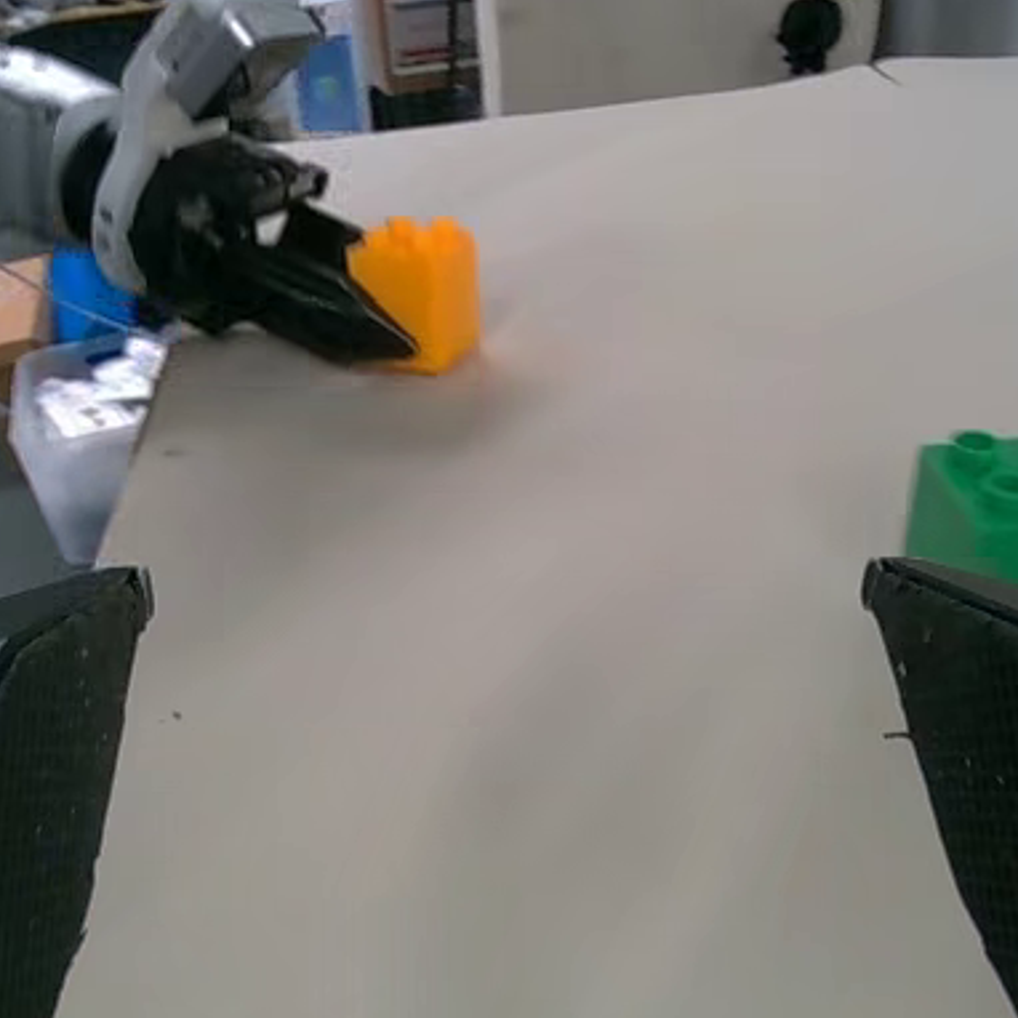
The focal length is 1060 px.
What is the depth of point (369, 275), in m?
0.329
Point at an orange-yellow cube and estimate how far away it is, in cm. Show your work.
Position in the image: (411, 267)
Opposite edges: (414, 222), (414, 371)
Size in pixels = 371 - 222 = 149 px
Real size ~ 4.7 cm
Distance = focal length * real size / size in pixels = 1060 * 4.7 / 149 = 33.4 cm
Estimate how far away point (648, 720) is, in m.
0.203
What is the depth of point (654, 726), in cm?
20.3
